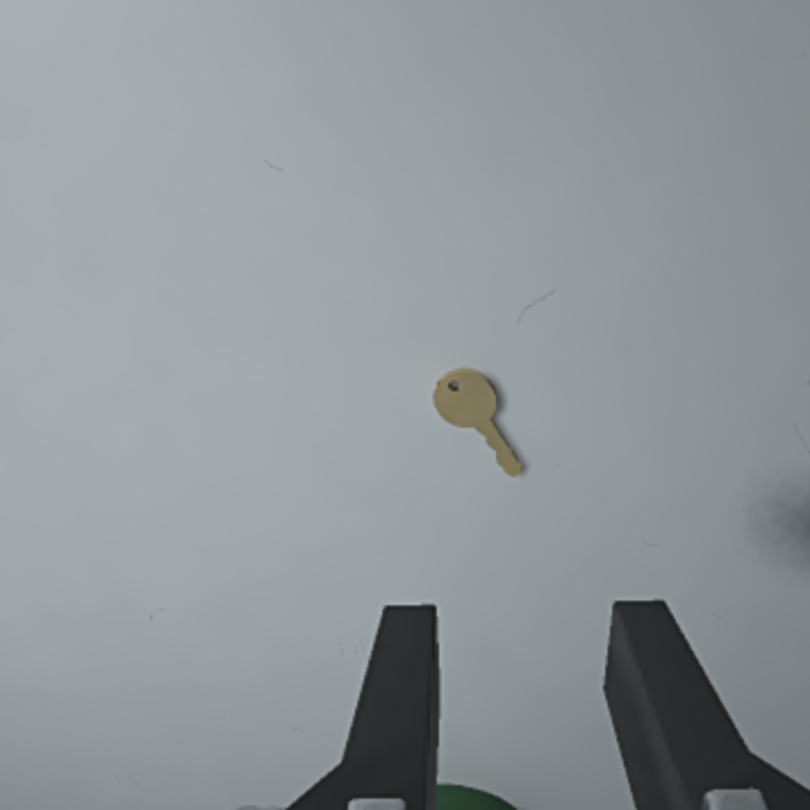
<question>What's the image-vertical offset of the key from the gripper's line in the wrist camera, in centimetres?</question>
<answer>Up by 1.1 centimeters.</answer>
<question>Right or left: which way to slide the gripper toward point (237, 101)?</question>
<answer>Left.</answer>
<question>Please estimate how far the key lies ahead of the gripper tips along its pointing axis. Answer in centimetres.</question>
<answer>9.8 centimeters.</answer>
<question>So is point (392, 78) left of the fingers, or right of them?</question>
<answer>Left.</answer>
